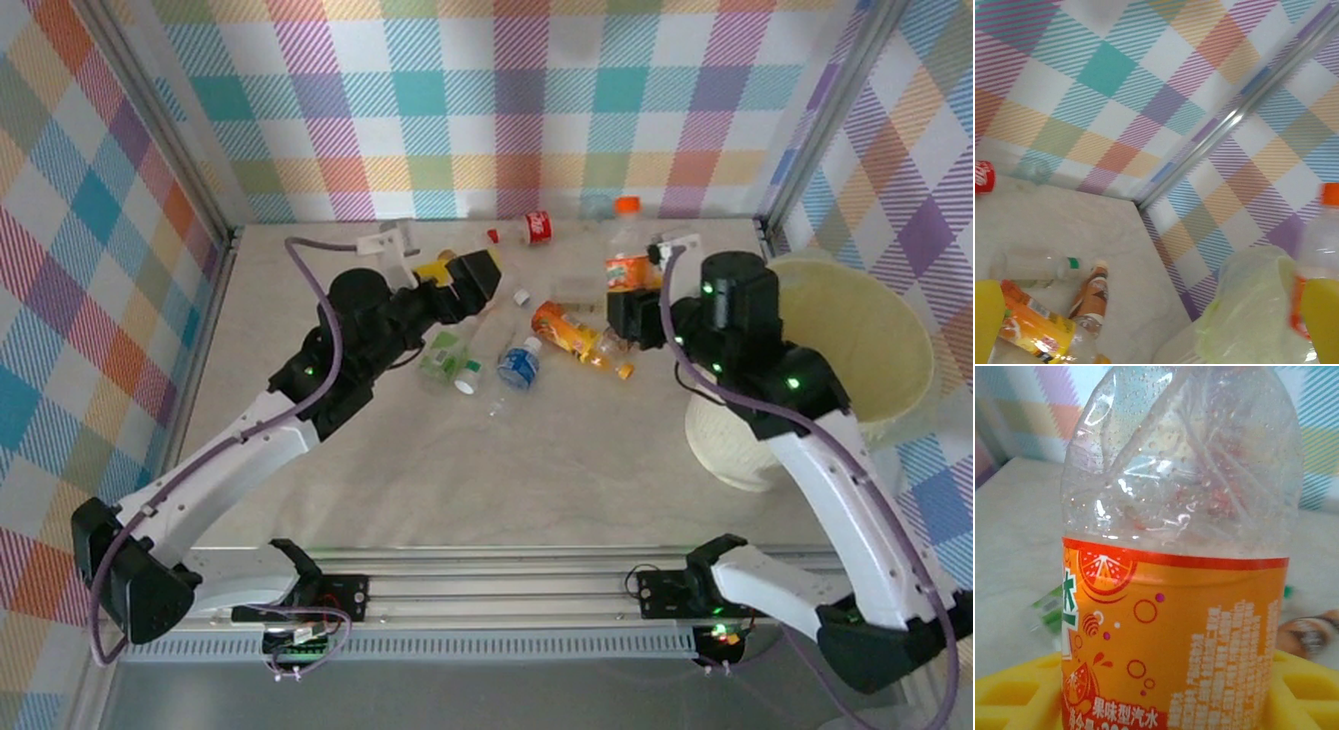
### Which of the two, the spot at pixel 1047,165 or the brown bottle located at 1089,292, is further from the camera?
Of the spot at pixel 1047,165 and the brown bottle located at 1089,292, the more distant from the viewpoint is the spot at pixel 1047,165.

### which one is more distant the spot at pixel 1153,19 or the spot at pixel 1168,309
In terms of distance to the camera, between the spot at pixel 1153,19 and the spot at pixel 1168,309 the larger belongs to the spot at pixel 1168,309.

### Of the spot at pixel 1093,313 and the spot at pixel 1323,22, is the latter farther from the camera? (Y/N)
Y

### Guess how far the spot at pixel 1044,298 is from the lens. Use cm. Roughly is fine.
From the viewpoint of this photo, the spot at pixel 1044,298 is 49 cm away.

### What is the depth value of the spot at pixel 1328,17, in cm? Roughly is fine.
The spot at pixel 1328,17 is at a depth of 69 cm.

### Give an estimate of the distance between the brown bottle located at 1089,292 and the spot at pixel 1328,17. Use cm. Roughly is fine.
The Euclidean distance from the brown bottle located at 1089,292 to the spot at pixel 1328,17 measures 78 cm.

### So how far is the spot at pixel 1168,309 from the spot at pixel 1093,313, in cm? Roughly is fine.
The Euclidean distance from the spot at pixel 1168,309 to the spot at pixel 1093,313 measures 28 cm.

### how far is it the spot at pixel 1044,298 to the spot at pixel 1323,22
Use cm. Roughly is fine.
Measured point to point, the spot at pixel 1044,298 and the spot at pixel 1323,22 are 83 cm apart.

